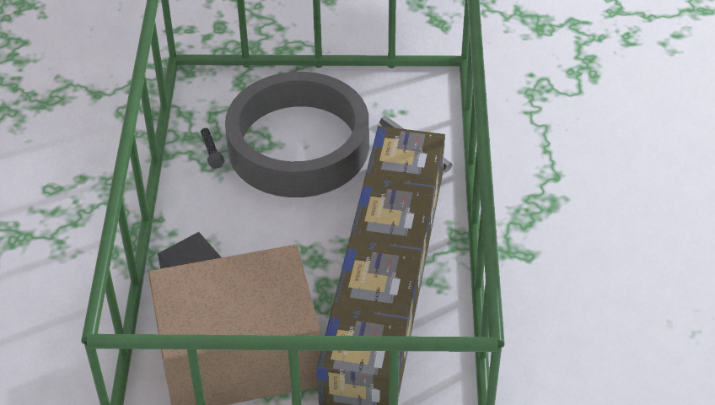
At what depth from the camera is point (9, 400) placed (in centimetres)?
74.9

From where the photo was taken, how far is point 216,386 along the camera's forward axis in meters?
0.730

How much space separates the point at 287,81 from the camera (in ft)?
2.925

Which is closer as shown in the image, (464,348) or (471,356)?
(464,348)

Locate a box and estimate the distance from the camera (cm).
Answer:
(236,308), 72.4 cm

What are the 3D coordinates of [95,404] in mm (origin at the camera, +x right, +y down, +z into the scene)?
(-147, 113, 746)

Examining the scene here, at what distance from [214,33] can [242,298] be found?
29.5 centimetres

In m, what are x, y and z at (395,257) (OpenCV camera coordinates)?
(0.022, 0.032, 0.770)

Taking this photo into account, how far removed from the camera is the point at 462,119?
892 millimetres

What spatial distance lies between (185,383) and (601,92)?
1.214ft

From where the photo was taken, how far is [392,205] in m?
0.797

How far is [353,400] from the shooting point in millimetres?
735

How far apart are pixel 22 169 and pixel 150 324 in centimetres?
16.1

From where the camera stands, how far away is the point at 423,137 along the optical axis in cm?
83.6

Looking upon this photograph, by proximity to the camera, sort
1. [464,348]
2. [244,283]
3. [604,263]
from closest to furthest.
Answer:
[464,348]
[244,283]
[604,263]

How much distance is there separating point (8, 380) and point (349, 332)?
0.651 ft

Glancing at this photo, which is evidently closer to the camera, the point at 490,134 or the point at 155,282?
the point at 155,282

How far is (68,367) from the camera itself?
764 mm
